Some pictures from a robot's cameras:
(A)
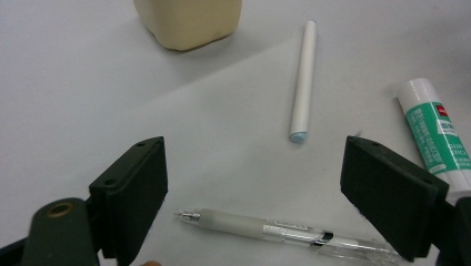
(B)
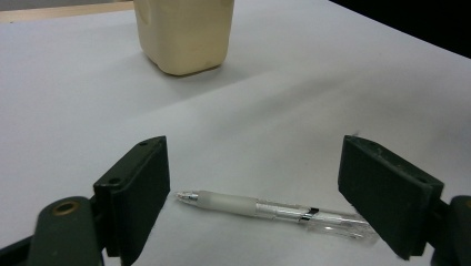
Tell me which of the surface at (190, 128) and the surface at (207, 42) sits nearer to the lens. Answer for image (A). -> surface at (190, 128)
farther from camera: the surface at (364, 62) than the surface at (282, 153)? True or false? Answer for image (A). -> true
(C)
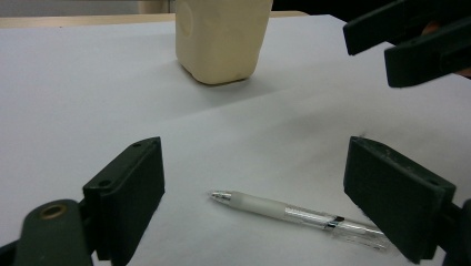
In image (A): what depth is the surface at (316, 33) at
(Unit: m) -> 0.262
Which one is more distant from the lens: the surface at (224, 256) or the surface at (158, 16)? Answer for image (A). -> surface at (158, 16)
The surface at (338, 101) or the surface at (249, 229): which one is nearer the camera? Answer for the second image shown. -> surface at (249, 229)
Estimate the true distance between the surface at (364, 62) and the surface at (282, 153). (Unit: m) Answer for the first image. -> 0.145
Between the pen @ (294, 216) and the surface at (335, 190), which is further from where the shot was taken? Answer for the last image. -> surface at (335, 190)
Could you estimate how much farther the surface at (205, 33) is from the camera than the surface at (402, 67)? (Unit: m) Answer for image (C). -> 0.108
